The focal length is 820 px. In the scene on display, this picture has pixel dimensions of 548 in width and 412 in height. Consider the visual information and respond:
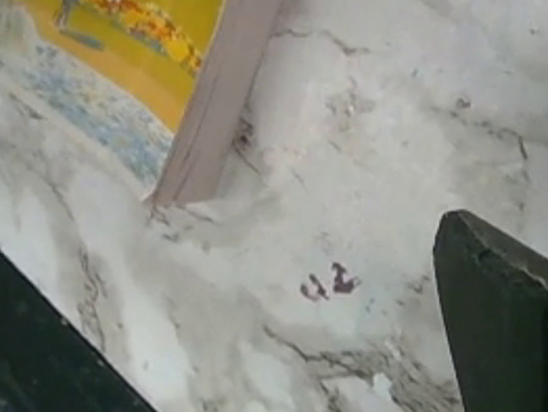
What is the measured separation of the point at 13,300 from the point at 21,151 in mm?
66

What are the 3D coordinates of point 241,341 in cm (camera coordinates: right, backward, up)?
(-1.1, -28.8, -4.6)

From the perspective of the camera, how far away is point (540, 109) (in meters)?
0.22

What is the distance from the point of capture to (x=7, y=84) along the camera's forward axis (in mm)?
303

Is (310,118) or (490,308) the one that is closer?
(490,308)

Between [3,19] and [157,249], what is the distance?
0.10 metres

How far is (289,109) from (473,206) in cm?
6.6

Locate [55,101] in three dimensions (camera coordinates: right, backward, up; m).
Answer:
(-0.078, -0.288, 0.037)

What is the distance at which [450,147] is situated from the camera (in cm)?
23.4

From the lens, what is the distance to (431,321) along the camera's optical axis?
246 millimetres

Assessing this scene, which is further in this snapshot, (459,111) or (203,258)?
(203,258)

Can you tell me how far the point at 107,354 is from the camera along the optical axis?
32.7 cm

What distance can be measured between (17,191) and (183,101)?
13.2cm

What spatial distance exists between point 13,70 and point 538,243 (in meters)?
0.19

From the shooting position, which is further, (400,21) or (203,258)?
(203,258)

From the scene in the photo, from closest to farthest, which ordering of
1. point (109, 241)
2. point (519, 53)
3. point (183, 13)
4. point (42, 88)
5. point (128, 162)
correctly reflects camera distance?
point (519, 53) < point (183, 13) < point (128, 162) < point (42, 88) < point (109, 241)

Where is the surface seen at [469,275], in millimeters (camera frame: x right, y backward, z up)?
(30, -129, -10)

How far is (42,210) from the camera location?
1.110 feet

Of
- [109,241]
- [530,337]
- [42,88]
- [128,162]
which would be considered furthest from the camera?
[109,241]

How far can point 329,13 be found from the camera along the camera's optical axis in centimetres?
24.9

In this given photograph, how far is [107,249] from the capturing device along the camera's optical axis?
0.32 metres

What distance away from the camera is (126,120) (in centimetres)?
26.6
